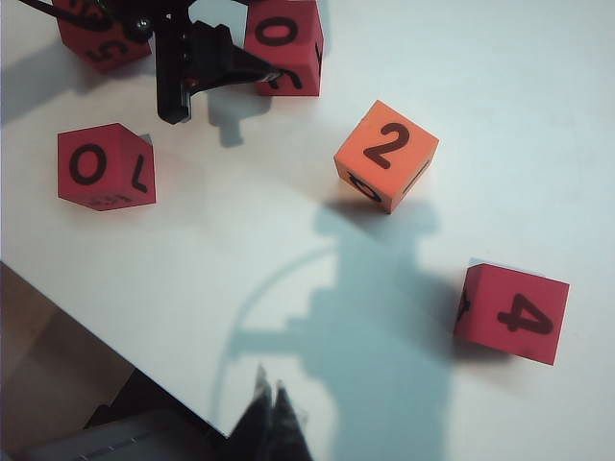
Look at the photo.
| distance camera to the point at (404, 181) | 11.3 inches |
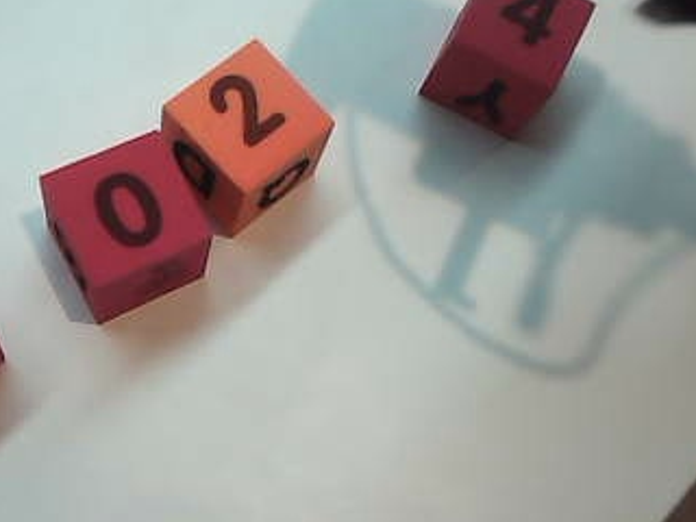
| distance camera to the point at (92, 85) | 17.2 inches |
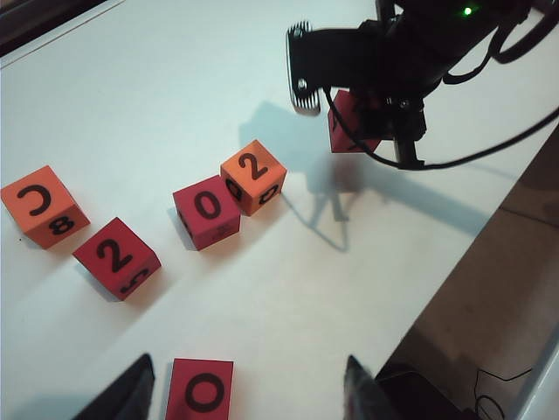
| distance camera to the point at (461, 322) | 49.6 inches |
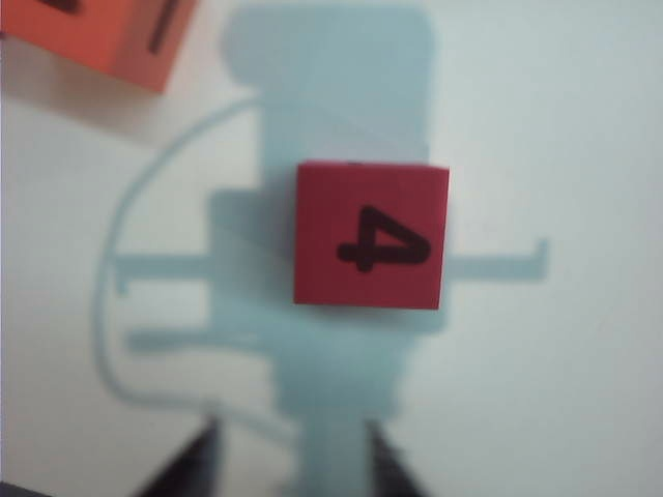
| distance camera to the point at (19, 414) | 9.0 inches |
